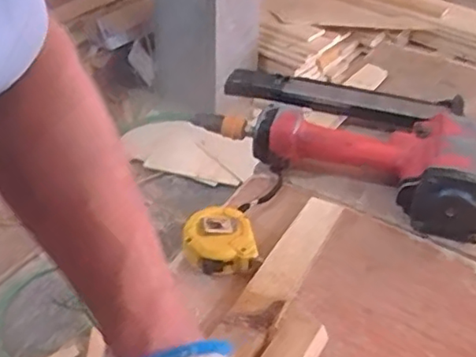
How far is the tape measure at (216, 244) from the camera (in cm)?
55.5
